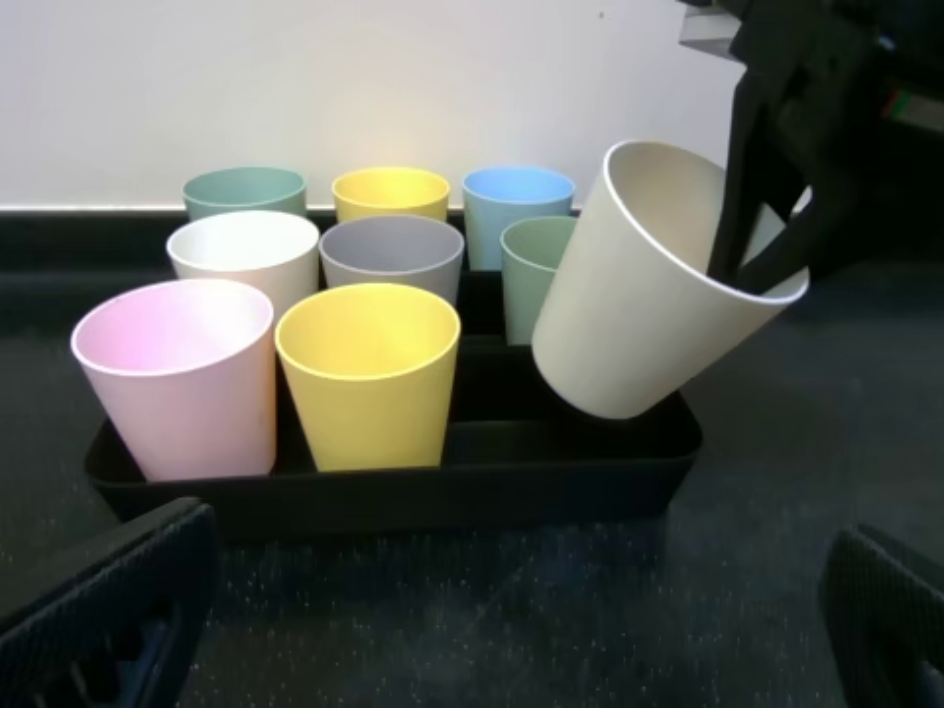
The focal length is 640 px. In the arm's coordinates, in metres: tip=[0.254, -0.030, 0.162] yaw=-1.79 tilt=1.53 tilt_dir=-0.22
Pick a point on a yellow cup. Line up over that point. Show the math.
Yellow cup: pixel (364, 335)
Where the gripper would land: below the image
Gap right in the image: about -0.067 m
Gap up in the image: about 0.191 m
Image right, in the arm's axes = (cos(yaw), sin(yaw)) = (cos(-1.79), sin(-1.79)) = (-0.217, -0.976)
Image up, in the arm's axes = (-sin(yaw), cos(yaw)) = (0.976, -0.217)
Move = gap right * image right + gap up * image up = -0.067 * (-0.217, -0.976) + 0.191 * (0.976, -0.217) = (0.201, 0.024) m
New position = tip + move = (0.254, -0.030) + (0.201, 0.024) = (0.455, -0.006) m
Distance to move = sqrt(0.201^2 + 0.024^2) = 0.202 m
Lined up before moving (within 0.02 m)? 0.202 >= 0.02, so no
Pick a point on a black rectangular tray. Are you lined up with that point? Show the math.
Black rectangular tray: pixel (543, 465)
Where the gripper would land: below the image
Gap right in the image: about 0.017 m
Gap up in the image: about 0.139 m
Image right, in the arm's axes = (cos(yaw), sin(yaw)) = (cos(-1.79), sin(-1.79)) = (-0.217, -0.976)
Image up, in the arm's axes = (-sin(yaw), cos(yaw)) = (0.976, -0.217)
Move = gap right * image right + gap up * image up = 0.017 * (-0.217, -0.976) + 0.139 * (0.976, -0.217) = (0.132, -0.047) m
New position = tip + move = (0.254, -0.030) + (0.132, -0.047) = (0.386, -0.077) m
Distance to move = sqrt(0.132^2 + (-0.047)^2) = 0.140 m
Lined up (within 0.02 m)? 0.140 >= 0.02, so no
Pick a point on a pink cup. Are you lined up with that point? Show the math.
Pink cup: pixel (176, 343)
Where the gripper would land: below the image
Gap right in the image: about -0.149 m
Gap up in the image: about 0.174 m
Image right, in the arm's axes = (cos(yaw), sin(yaw)) = (cos(-1.79), sin(-1.79)) = (-0.217, -0.976)
Image up, in the arm's axes = (-sin(yaw), cos(yaw)) = (0.976, -0.217)
Move = gap right * image right + gap up * image up = -0.149 * (-0.217, -0.976) + 0.174 * (0.976, -0.217) = (0.202, 0.108) m
New position = tip + move = (0.254, -0.030) + (0.202, 0.108) = (0.456, 0.078) m
Distance to move = sqrt(0.202^2 + 0.108^2) = 0.229 m
Lined up (within 0.02 m)? 0.229 >= 0.02, so no
